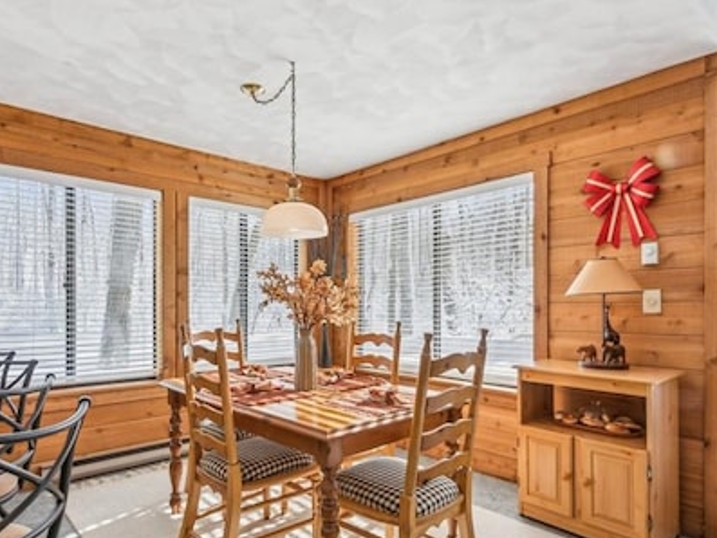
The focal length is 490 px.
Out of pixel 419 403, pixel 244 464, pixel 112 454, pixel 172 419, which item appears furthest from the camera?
pixel 112 454

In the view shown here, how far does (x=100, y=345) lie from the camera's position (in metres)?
3.55

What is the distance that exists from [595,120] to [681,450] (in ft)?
6.57

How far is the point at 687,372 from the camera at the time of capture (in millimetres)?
2738

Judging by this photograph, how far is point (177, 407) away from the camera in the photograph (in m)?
2.83

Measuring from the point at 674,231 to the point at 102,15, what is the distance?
3.14 meters

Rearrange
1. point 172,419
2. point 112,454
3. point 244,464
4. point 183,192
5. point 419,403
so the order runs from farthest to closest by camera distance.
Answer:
point 183,192
point 112,454
point 172,419
point 244,464
point 419,403

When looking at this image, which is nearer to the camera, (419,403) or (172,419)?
(419,403)

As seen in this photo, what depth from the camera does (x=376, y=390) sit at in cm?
241

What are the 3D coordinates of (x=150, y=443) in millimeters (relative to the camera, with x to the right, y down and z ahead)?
(-1632, 1368, 3654)

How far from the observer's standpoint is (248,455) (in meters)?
2.22

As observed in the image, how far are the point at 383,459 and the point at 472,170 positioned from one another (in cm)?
251

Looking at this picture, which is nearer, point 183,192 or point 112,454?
point 112,454

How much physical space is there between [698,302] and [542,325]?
88 centimetres

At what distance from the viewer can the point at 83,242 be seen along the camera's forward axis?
3.53 meters

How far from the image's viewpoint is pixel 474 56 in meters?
2.77

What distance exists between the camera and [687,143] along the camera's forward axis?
2.86 m

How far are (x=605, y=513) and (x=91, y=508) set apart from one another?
9.41ft

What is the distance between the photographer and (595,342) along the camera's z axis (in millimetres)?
3114

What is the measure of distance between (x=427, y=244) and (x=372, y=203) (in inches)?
29.6

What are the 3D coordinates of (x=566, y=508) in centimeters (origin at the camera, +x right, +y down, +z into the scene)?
(110, 129, 263)

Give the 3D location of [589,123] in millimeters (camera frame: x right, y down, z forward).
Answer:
(1442, -903, 3267)
